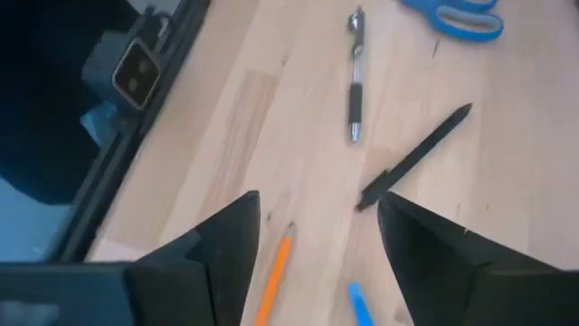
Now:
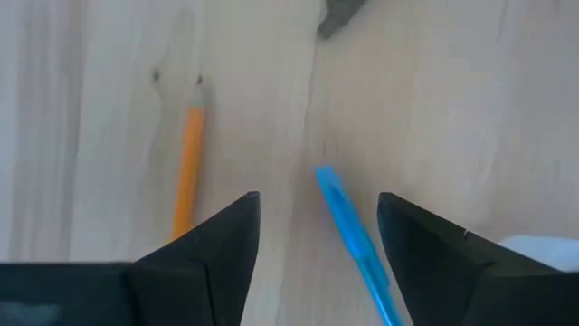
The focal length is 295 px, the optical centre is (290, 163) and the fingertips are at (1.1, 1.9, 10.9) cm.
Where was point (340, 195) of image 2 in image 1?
[362, 302]
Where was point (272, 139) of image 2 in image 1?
[325, 261]
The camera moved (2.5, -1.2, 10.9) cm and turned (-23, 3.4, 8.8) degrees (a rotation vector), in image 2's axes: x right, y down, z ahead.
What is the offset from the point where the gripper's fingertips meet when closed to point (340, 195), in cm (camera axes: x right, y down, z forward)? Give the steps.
In image 1: (362, 302)
Lens distortion: small
Without the rotation = (362, 302) rotated by (23, -3.4, -8.8) degrees = (348, 164)
Parallax in y = 164 − 195 = -31 px
Pixels from centre = 164 − 163 = 1 px
Depth = (focal length × move down − pixels from centre × move ahead) / parallax = (295 × (-1.2) − 1 × 10.9) / (-31) = (-354 − 10.9) / (-31) = -364.9 / (-31) = 11.8 cm
Right of the camera = (x − centre x) × depth / focal length = (340 − 290) × 11.8 / 295 = 2.0 cm
Down from the camera = (y − centre y) × depth / focal length = (195 − 163) × 11.8 / 295 = 1.3 cm
Offset = (right, down, depth) − fingertips = (2.0, 1.3, 11.8) − (1.1, 1.9, 10.9) = (0.9, -0.6, 0.9) cm
Would closing now pinch that exact spot? maybe
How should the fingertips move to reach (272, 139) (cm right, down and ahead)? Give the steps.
In image 1: (325, 261)
Lens distortion: small
Without the rotation = (325, 261) rotated by (23, -3.4, -8.8) degrees = (311, 135)
Parallax in x = 311 − 272 = 39 px
Pixels from centre = 311 − 290 = 21 px
Depth = (focal length × move right − pixels from centre × move ahead) / parallax = (295 × 2.5 − 21 × 10.9) / 39 = (737.5 − 228.9) / 39 = 508.6 / 39 = 13.0 cm
Right of the camera = (x − centre x) × depth / focal length = (272 − 290) × 13.0 / 295 = -0.8 cm
Down from the camera = (y − centre y) × depth / focal length = (139 − 163) × 13.0 / 295 = -1.1 cm
Offset = (right, down, depth) − fingertips = (-0.8, -1.1, 13.0) − (1.1, 1.9, 10.9) = (-1.9, -3.0, 2.1) cm
Would closing now pinch that exact spot? no
